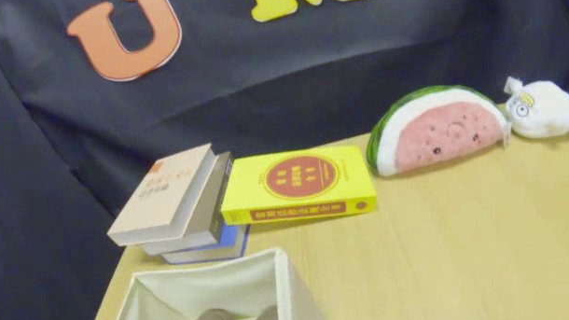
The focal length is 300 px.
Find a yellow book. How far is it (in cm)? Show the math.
Position in the image: (300, 184)
Endpoints: (224, 192), (370, 177)
Size in pixels = sqrt((370 - 224)^2 + (192 - 177)^2) = 147 px
Actual size: about 27.1 cm
Distance = focal length * actual size / size in pixels = 300 * 27.1 / 147 = 55.3 cm
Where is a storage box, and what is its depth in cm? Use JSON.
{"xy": [255, 282], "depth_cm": 31.0}
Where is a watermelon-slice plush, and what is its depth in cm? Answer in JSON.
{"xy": [441, 123], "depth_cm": 45.9}
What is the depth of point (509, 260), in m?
0.31
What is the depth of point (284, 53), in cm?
67.1
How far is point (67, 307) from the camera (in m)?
0.80
